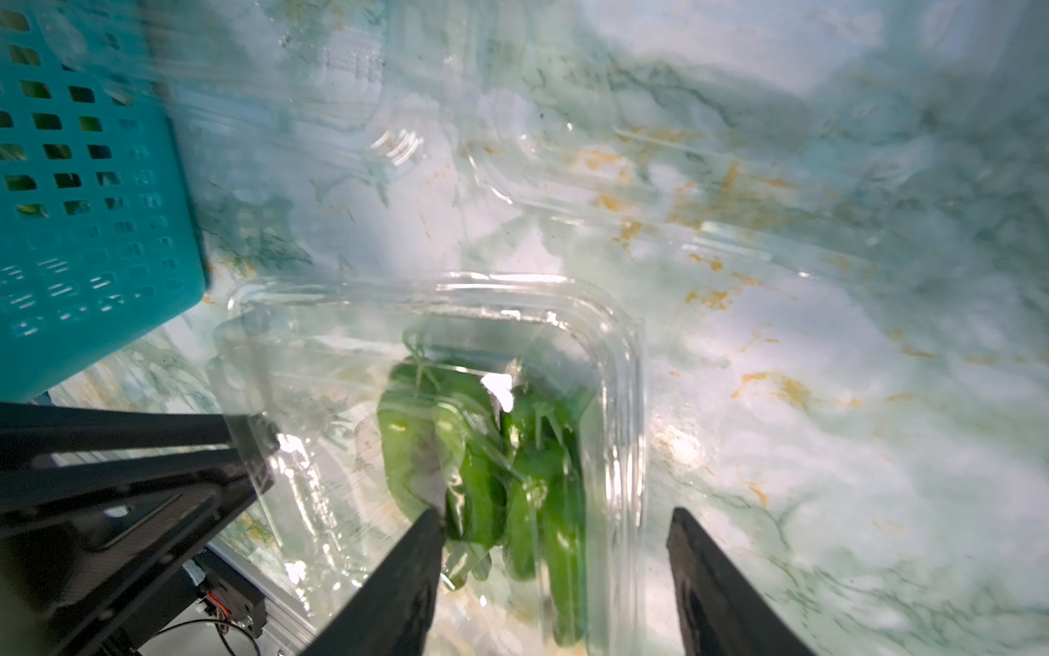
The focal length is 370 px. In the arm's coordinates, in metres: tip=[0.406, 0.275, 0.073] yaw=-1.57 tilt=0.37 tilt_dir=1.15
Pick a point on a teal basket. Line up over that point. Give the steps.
Teal basket: at (125, 238)
Where the gripper would land: (594, 408)
Gap right in the picture ≈ -0.220 m
Gap up in the picture ≈ 0.058 m
Picture right, in the arm's axes = (cos(yaw), sin(yaw)) = (cos(-1.57), sin(-1.57)) = (0.001, -1.000)
Picture up, in the arm's axes = (-sin(yaw), cos(yaw)) = (1.000, 0.001)
Move = gap right * picture right + gap up * picture up = -0.220 * (0.001, -1.000) + 0.058 * (1.000, 0.001) = (0.058, 0.220) m
Goal = tip + move = (0.406, 0.275) + (0.058, 0.220) = (0.464, 0.495) m
Distance to move = sqrt(0.058^2 + 0.220^2) = 0.228 m
Lined up before moving (within 0.02 m)? 0.228 >= 0.02, so no
